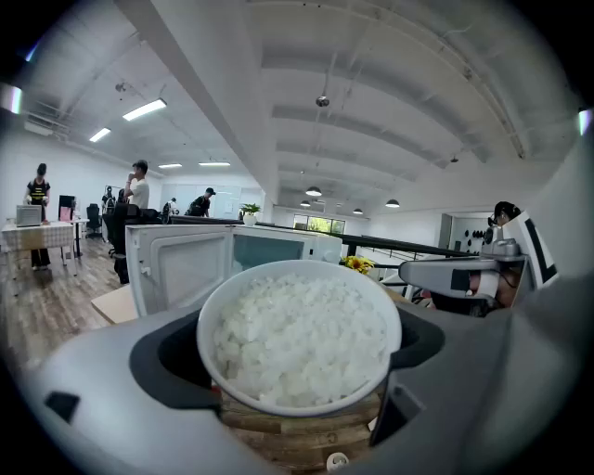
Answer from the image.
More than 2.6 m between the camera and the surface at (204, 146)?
Yes
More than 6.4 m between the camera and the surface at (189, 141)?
No
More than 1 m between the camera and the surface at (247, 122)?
Yes
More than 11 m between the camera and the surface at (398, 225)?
No
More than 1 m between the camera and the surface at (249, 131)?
Yes
